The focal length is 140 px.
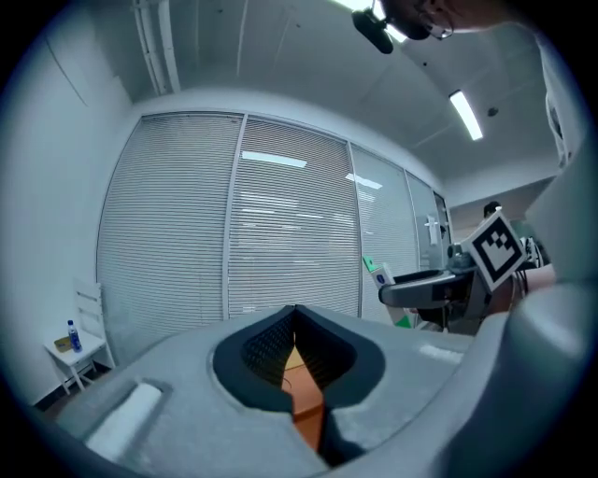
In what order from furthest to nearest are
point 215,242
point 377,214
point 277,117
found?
point 377,214, point 277,117, point 215,242

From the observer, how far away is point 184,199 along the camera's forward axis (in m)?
0.809

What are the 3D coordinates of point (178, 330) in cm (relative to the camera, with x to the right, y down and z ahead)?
(-80.0, 62.4, 67.3)

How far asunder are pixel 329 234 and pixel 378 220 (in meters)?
0.664

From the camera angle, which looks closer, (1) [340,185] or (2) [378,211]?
(1) [340,185]

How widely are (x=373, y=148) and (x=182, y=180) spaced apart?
6.985ft

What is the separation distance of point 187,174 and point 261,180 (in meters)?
0.565

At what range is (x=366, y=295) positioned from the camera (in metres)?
1.193

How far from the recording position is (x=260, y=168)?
1.017m

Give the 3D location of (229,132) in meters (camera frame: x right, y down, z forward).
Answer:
(-0.591, -0.909, 0.975)

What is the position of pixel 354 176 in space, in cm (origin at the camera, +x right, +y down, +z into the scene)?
(58.2, -62.6, 133.3)

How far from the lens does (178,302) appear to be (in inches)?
28.02

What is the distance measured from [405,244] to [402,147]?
1788mm

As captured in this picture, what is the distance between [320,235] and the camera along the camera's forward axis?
1111mm

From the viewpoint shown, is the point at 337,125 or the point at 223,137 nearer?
the point at 223,137

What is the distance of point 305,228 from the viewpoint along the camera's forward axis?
3.532 feet

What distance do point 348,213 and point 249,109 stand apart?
1.407 metres

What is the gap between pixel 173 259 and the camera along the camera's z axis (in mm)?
740

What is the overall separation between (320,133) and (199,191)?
1.285 m

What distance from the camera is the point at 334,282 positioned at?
3.624 feet

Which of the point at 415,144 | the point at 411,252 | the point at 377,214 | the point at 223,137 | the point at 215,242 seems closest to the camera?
the point at 215,242

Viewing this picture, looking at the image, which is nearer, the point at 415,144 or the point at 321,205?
the point at 321,205

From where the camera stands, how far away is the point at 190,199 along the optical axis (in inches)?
32.39
